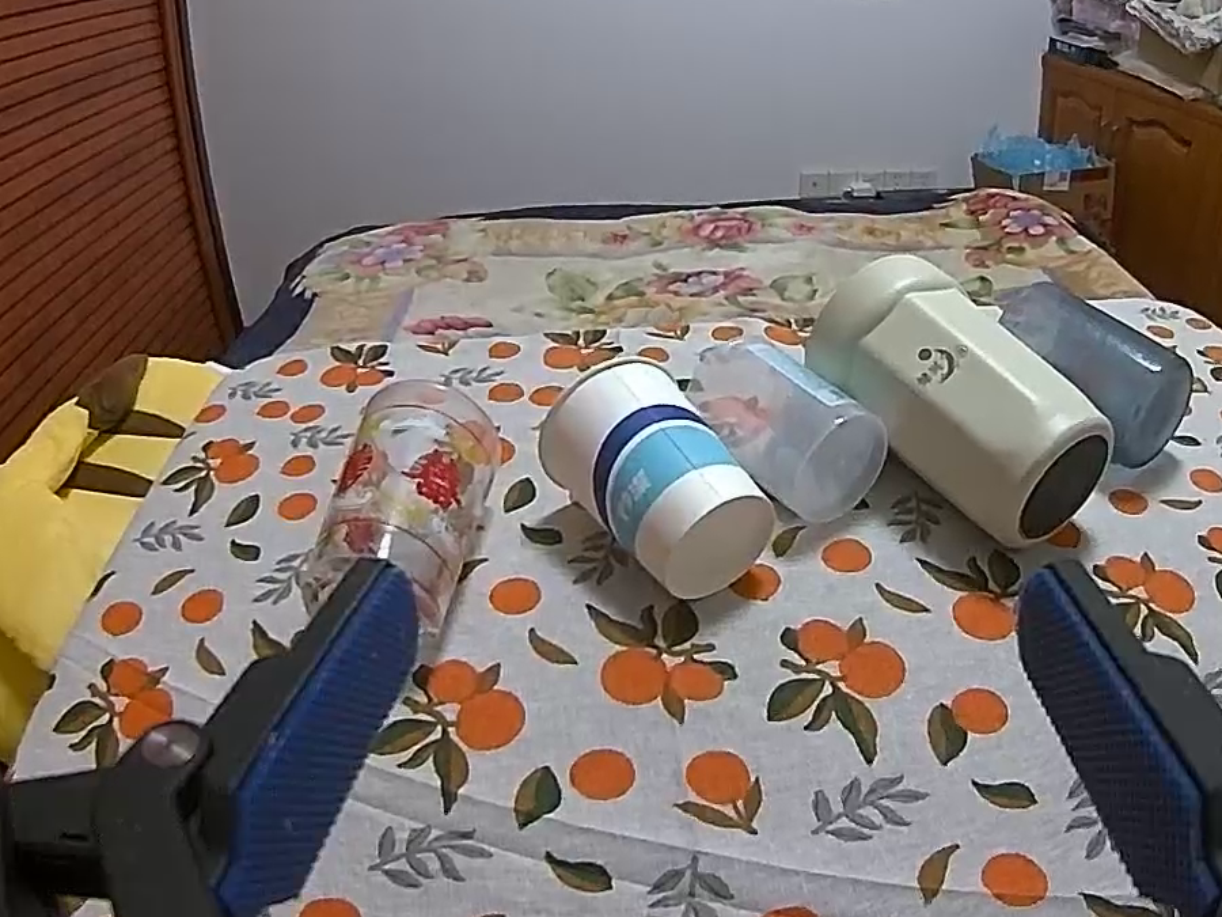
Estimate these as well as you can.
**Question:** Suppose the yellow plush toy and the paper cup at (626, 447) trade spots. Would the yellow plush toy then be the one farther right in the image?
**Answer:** yes

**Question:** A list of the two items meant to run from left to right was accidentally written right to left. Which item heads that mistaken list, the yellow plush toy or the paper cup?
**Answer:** the paper cup

